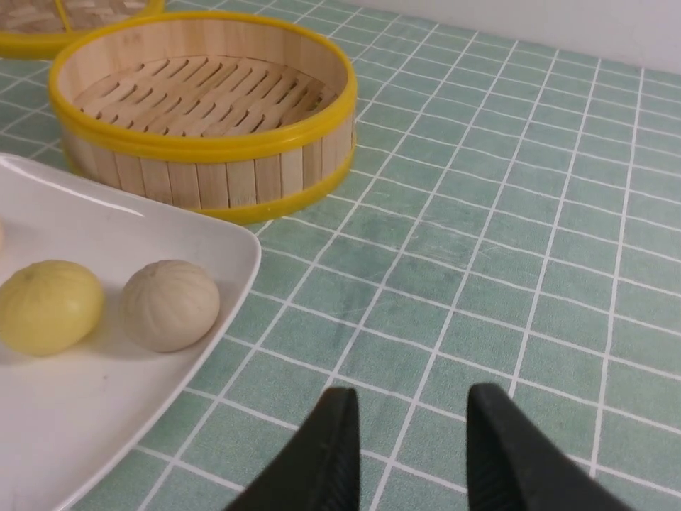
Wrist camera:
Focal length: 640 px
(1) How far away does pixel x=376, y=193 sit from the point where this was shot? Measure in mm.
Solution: Roughly 493 millimeters from the viewpoint.
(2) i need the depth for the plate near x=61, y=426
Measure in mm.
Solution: 323 millimeters.
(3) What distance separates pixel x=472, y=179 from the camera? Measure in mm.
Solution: It's 514 millimeters away.
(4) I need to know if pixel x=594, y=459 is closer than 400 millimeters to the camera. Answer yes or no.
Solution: yes
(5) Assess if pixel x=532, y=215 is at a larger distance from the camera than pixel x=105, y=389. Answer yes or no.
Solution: yes
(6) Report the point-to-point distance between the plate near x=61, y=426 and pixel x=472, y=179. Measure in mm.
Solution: Around 340 millimeters.
